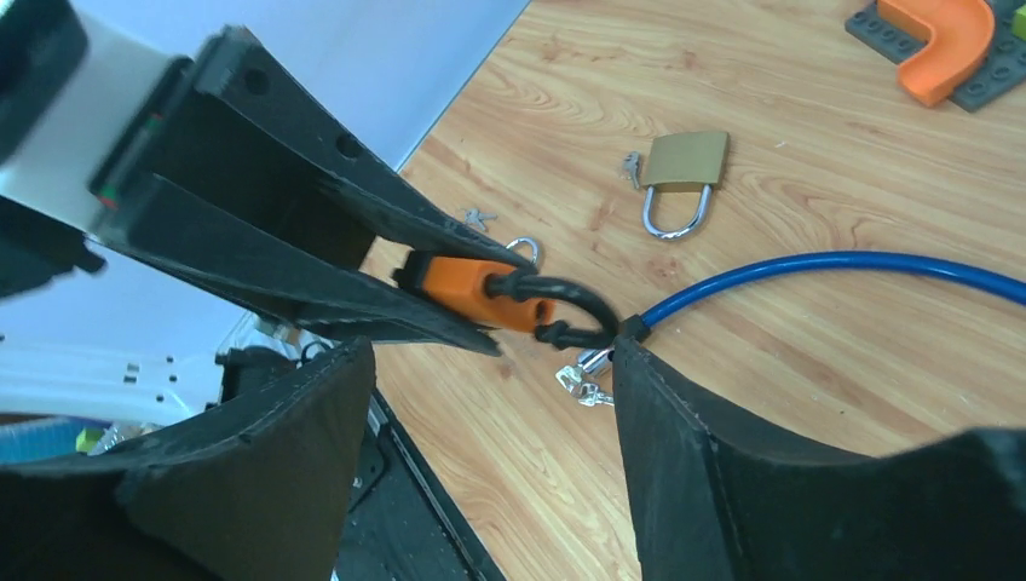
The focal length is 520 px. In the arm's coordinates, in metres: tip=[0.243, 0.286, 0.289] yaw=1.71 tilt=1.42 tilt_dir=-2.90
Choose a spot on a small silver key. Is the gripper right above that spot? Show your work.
Small silver key: pixel (632, 162)
Going straight down, the gripper lands at: (718, 480)
Offset right in the image ≈ -0.024 m
Offset up in the image ≈ 0.285 m
Image right, in the arm's axes = (cos(yaw), sin(yaw)) = (cos(1.71), sin(1.71)) = (-0.139, 0.990)
Image up, in the arm's axes = (-sin(yaw), cos(yaw)) = (-0.990, -0.139)
Move = offset right × image right + offset up × image up = -0.024 × (-0.139, 0.990) + 0.285 × (-0.990, -0.139) = (-0.279, -0.063) m
New position = tip + move = (0.243, 0.286) + (-0.279, -0.063) = (-0.036, 0.223) m
Distance to move = √((-0.279)² + (-0.063)²) = 0.286 m
Lined up (within 0.02 m)? 0.286 ≥ 0.02, so no
